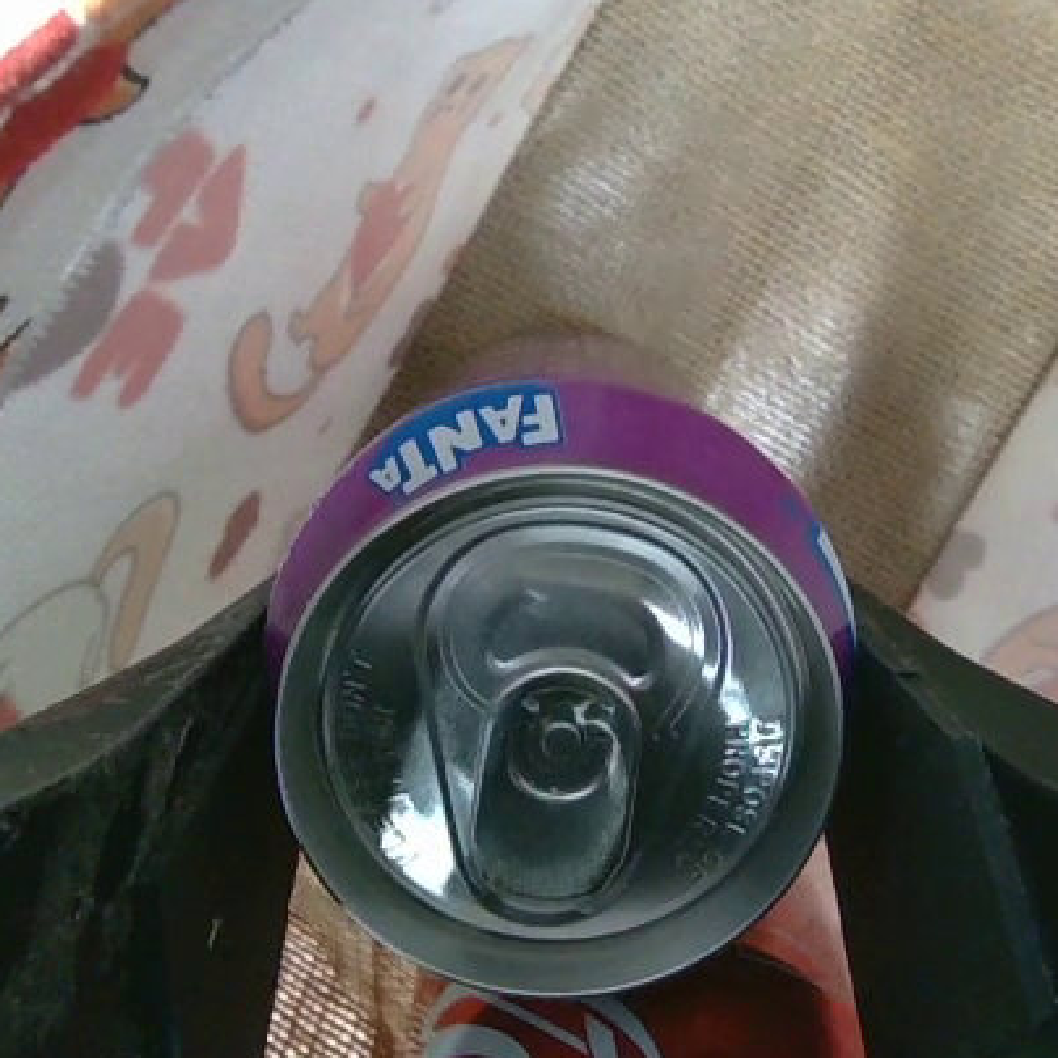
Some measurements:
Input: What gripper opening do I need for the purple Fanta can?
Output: 6 centimeters
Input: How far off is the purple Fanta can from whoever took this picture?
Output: 10 centimeters
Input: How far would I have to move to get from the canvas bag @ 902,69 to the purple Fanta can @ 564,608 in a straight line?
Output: 15 centimeters
